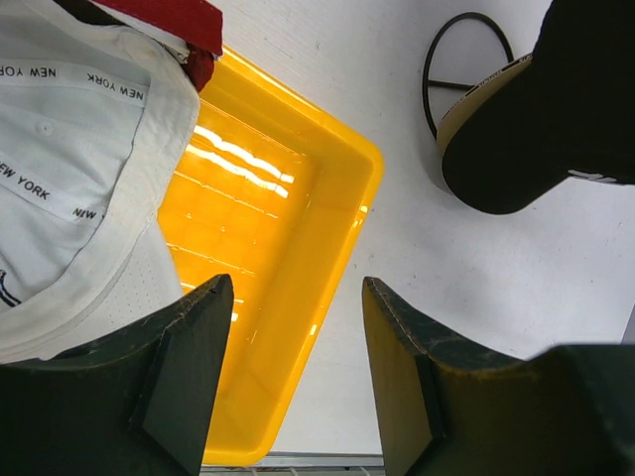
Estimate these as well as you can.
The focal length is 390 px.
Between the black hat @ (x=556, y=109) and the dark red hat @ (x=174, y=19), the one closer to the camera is the dark red hat.
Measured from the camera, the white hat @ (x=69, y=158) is 22 cm away.
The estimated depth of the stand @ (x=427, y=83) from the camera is 37 cm.
